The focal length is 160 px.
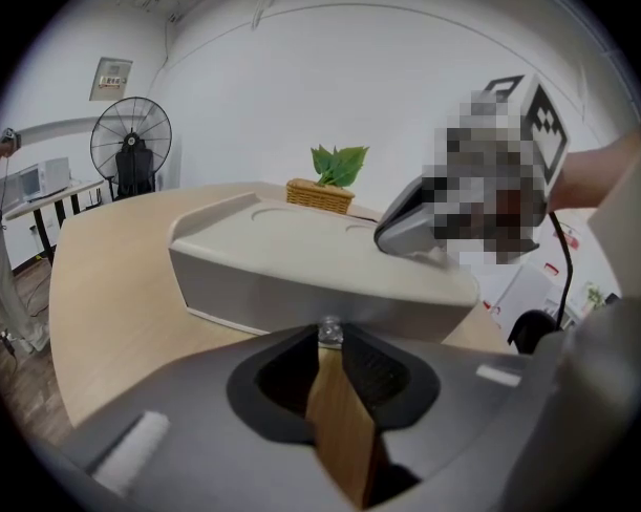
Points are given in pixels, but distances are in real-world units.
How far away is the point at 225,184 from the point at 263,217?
0.746m

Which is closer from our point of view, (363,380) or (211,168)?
(363,380)

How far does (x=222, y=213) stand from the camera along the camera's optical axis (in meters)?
0.130

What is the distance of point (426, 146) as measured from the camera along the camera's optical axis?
1.963 feet

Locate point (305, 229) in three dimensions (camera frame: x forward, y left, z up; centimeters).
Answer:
(14.8, 1.4, 2.5)

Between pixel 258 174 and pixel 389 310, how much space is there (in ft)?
3.738

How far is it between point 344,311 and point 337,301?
2.1 centimetres

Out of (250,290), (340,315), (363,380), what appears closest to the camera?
(363,380)

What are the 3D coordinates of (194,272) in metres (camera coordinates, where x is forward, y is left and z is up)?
(0.092, 0.086, -0.012)

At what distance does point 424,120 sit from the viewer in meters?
0.543

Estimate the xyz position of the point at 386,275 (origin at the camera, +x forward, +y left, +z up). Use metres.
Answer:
(0.105, -0.046, -0.014)

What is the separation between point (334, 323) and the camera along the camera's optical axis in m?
0.114

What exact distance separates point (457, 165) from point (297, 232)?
6.30 inches

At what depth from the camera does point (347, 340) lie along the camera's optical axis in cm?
9.2

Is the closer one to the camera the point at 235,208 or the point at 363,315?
the point at 363,315

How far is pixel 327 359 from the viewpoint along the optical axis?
0.124m

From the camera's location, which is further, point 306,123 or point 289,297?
point 306,123

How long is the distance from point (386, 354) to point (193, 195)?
2.062ft

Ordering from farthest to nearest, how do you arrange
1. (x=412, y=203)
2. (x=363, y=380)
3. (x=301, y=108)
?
(x=301, y=108) > (x=412, y=203) > (x=363, y=380)

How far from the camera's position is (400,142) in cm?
63.4

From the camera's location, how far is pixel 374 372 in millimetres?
65

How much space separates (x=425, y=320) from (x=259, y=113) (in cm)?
127.1

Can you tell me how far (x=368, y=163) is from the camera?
0.731m
